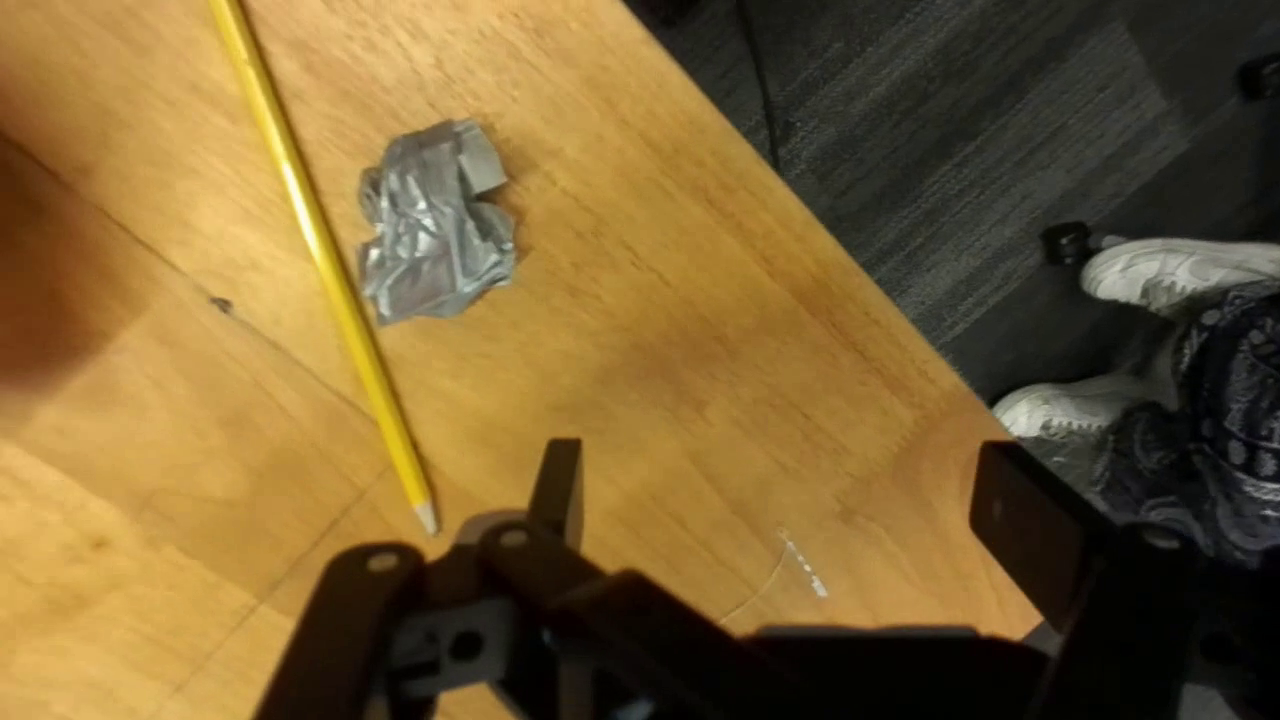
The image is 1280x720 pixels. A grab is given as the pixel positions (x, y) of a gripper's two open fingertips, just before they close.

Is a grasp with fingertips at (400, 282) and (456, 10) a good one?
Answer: No

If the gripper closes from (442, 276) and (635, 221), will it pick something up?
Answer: No

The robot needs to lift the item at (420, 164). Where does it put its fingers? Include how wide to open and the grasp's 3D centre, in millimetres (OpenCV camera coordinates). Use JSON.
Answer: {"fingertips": [[403, 347], [472, 93]], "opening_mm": 77, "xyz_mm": [-60, -40, 212]}

